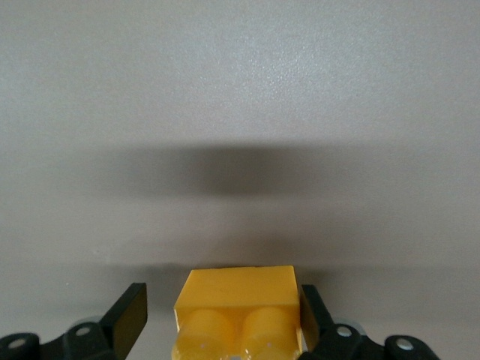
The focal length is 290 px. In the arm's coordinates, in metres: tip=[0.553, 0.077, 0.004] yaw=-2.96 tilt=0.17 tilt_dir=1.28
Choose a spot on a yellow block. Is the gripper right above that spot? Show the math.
Yellow block: at (238, 309)
Where the gripper would land: (224, 293)
Gap right in the image ≈ 0.010 m
Gap up in the image ≈ 0.006 m, after correcting for the viewing angle (in raw pixels, the point is below the landing spot)
Image right, in the arm's axes = (cos(yaw), sin(yaw)) = (cos(-2.96), sin(-2.96)) = (-0.984, -0.181)
Image up, in the arm's axes = (-sin(yaw), cos(yaw)) = (0.181, -0.984)
Move = gap right × image right + gap up × image up = 0.010 × (-0.984, -0.181) + 0.006 × (0.181, -0.984) = (-0.009, -0.008) m
Target = tip + move = (0.553, 0.077) + (-0.009, -0.008) = (0.544, 0.069) m
Distance to move = √((-0.009)² + (-0.008)²) = 0.012 m
Lined up (within 0.02 m)? 0.012 < 0.02, so yes
